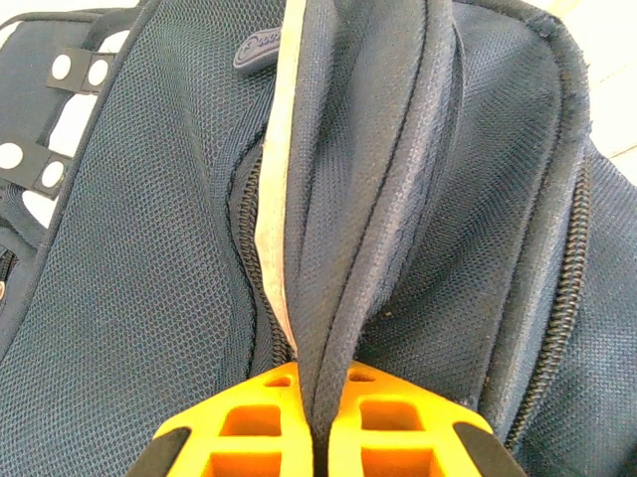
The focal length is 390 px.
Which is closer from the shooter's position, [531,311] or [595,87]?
[531,311]

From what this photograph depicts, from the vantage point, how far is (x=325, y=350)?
0.068m

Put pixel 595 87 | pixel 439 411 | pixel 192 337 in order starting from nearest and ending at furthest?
pixel 439 411 < pixel 192 337 < pixel 595 87

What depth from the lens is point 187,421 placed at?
0.214 feet

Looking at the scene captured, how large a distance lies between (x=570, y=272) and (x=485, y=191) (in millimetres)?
24

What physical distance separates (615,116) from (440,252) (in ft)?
2.045

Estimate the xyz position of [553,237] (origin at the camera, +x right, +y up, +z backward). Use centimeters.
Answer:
(4.7, 0.0, -7.6)

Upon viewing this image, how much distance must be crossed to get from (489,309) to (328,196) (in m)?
0.040

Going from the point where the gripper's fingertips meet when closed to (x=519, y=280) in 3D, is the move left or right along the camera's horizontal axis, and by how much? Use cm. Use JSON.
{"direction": "right", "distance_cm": 3.8}

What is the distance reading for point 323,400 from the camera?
0.067 m

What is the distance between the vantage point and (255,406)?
0.072m

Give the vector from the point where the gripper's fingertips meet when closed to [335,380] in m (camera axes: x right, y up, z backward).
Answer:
(0.002, 0.010, 0.026)

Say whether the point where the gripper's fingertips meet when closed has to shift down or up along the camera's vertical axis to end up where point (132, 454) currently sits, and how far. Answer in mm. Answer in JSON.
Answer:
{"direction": "down", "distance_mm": 25}

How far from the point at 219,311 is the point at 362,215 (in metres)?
0.060

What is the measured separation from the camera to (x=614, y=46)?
50.6 cm

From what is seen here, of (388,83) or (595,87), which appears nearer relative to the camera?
(388,83)

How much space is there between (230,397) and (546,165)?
7.8 centimetres

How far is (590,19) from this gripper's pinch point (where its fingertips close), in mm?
645

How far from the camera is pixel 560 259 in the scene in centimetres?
8.0

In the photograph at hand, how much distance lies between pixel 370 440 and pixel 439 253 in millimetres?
46

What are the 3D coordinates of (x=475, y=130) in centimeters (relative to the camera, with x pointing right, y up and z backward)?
(3.7, 2.5, -8.9)

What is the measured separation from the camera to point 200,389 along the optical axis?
0.355 ft

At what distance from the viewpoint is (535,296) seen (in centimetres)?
7.5

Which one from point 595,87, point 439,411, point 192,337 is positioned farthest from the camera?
point 595,87

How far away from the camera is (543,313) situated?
0.078m

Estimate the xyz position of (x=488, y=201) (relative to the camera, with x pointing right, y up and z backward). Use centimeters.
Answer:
(3.8, 0.8, -8.6)

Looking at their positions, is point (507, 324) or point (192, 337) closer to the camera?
point (507, 324)
